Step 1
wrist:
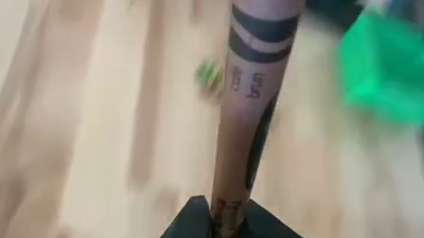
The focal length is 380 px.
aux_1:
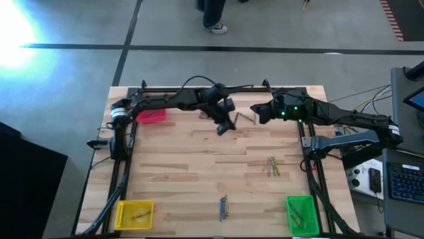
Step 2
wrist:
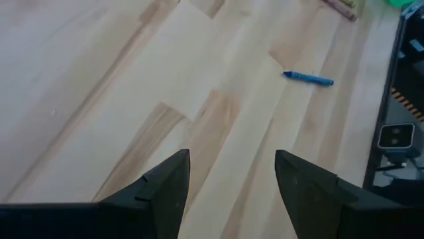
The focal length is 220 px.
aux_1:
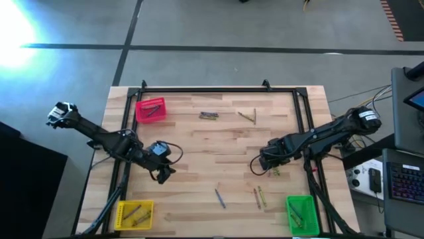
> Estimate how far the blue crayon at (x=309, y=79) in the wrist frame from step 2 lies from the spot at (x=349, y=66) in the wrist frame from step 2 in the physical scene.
0.109 meters
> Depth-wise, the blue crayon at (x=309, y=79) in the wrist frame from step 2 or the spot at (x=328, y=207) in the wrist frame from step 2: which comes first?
The spot at (x=328, y=207) in the wrist frame from step 2
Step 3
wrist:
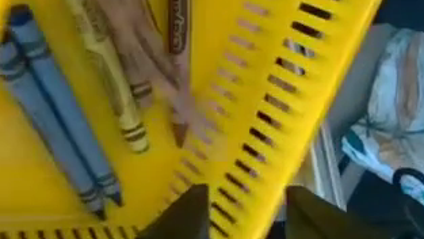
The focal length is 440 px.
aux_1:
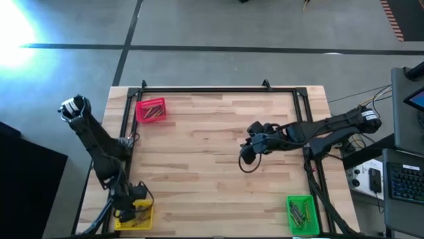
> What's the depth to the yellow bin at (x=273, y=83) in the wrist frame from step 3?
0.162 meters
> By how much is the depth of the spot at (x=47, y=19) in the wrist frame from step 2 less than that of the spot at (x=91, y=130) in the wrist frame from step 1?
0.083 meters
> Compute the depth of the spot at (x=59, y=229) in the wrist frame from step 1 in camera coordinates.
0.240 meters
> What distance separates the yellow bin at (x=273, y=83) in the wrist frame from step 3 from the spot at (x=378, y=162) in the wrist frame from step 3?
1.818 meters
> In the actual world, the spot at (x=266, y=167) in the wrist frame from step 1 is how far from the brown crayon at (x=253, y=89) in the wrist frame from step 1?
0.309 meters
